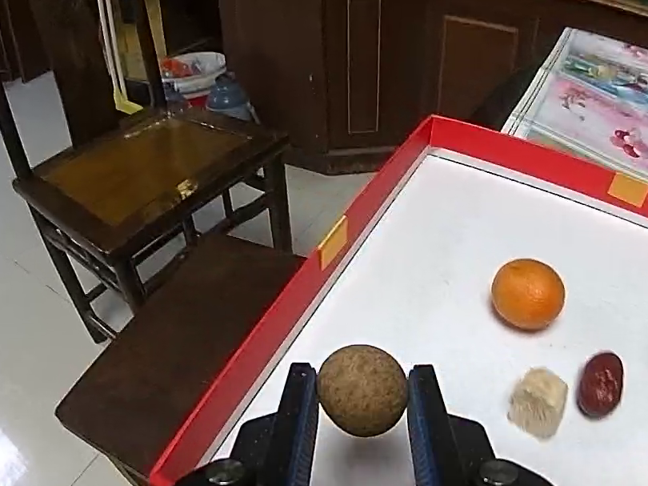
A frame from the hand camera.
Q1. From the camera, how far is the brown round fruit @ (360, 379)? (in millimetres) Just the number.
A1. 108

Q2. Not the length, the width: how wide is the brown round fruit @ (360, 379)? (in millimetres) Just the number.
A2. 22

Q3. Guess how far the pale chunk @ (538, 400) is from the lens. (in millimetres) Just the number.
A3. 157

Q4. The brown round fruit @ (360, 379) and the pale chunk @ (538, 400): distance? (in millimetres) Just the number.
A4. 81

